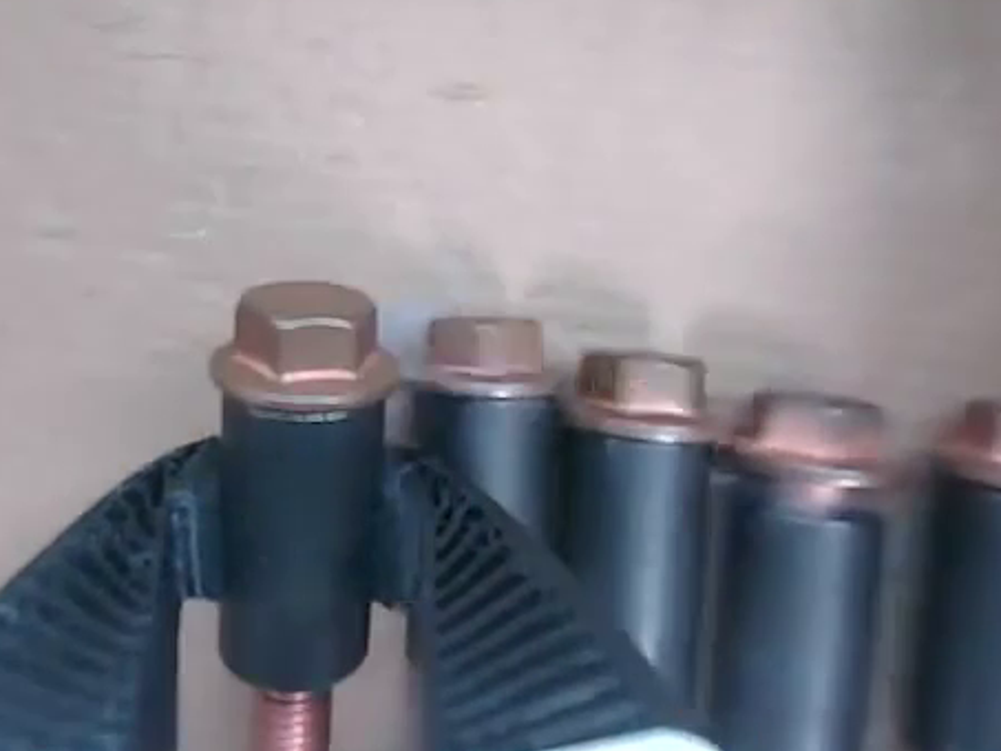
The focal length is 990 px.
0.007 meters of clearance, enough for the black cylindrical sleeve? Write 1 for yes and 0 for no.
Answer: 0
